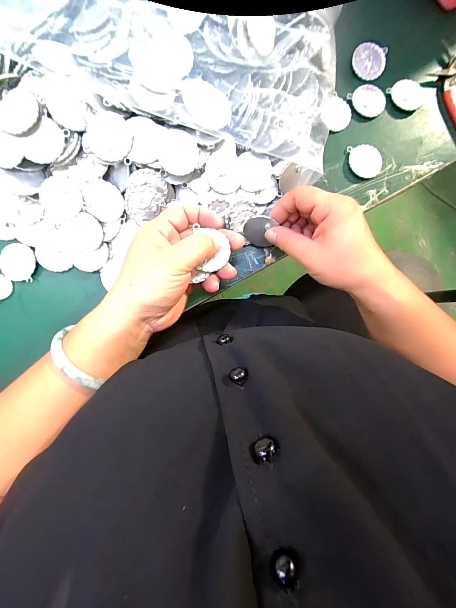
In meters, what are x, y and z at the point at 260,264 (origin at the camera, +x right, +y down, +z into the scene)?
(0.035, -0.042, 0.297)

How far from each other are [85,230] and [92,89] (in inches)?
4.73

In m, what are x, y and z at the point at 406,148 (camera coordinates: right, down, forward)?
(0.199, -0.173, 0.306)

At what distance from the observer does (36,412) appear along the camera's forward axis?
20.4 centimetres

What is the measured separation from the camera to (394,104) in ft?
0.994

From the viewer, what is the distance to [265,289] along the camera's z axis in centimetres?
103.2

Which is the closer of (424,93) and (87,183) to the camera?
(87,183)

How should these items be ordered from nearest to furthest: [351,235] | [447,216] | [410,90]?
[351,235] < [410,90] < [447,216]

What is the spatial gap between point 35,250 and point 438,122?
0.452 meters

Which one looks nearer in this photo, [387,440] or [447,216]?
[387,440]

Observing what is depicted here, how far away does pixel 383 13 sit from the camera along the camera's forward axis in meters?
0.308

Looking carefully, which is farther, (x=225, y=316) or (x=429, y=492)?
(x=225, y=316)

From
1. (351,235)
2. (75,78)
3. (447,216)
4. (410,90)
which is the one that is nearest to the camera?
(351,235)

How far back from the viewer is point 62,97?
0.234 meters

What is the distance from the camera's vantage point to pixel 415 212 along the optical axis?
1.049 m

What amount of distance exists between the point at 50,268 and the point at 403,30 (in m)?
0.465

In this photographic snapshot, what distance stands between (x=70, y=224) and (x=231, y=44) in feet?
0.724

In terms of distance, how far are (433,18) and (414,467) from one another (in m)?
0.464

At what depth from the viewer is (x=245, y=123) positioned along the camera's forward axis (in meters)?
0.258

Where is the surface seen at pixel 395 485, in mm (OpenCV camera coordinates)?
(75, 81, 123)

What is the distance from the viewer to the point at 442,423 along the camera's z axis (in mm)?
143

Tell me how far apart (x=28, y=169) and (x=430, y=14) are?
0.465 m

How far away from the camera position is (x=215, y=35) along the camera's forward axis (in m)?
0.246
